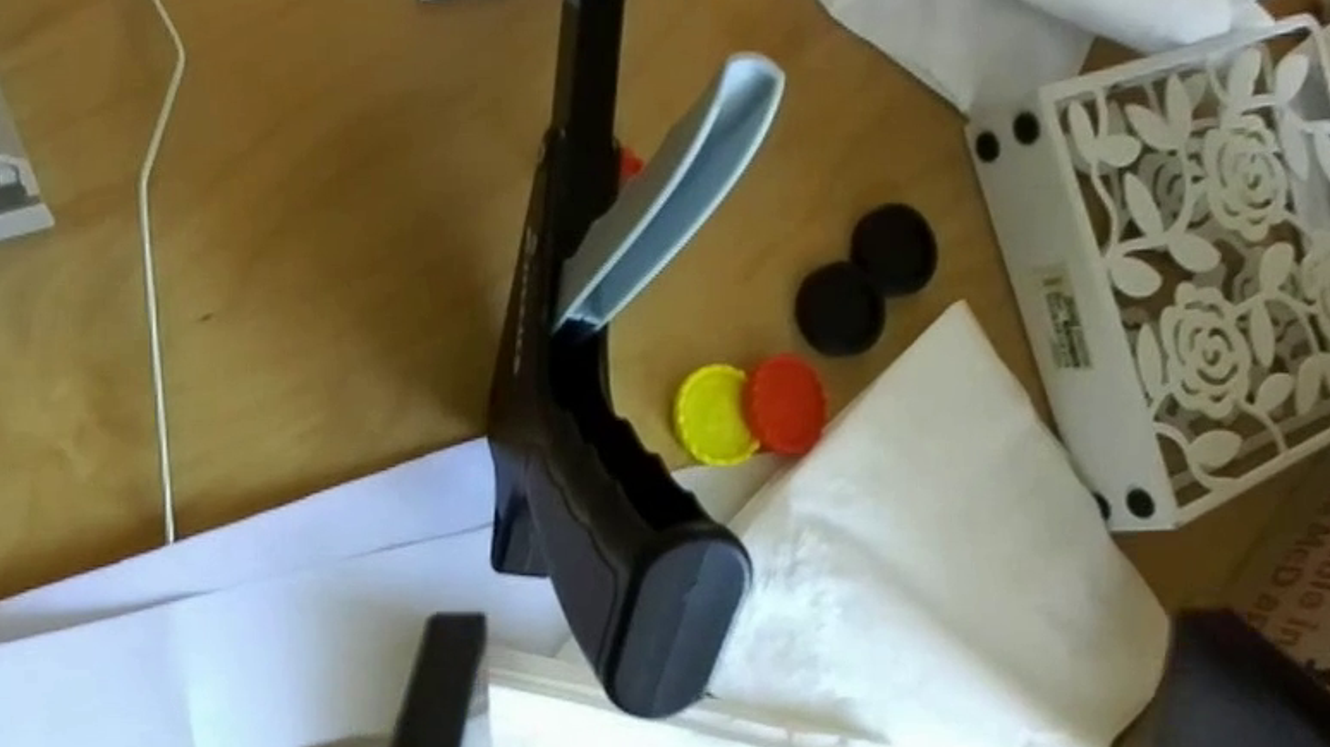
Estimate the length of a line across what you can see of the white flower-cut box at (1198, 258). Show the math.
Physical size ≈ 15.4 cm
Opposite edges: (1136, 62), (1268, 477)
Size in pixels = √((1268 − 1136)² + (477 − 62)²) = 435 px
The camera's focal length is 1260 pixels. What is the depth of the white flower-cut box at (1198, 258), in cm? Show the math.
Depth = focal length × physical size / size in pixels = 1260 × 15.4 / 435 = 44.6 cm
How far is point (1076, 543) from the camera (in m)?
0.45
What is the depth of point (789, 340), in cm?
40.8
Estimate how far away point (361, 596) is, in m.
0.34
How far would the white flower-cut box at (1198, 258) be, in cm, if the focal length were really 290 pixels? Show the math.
Depth = focal length × physical size / size in pixels = 290 × 15.4 / 435 = 10.3 cm
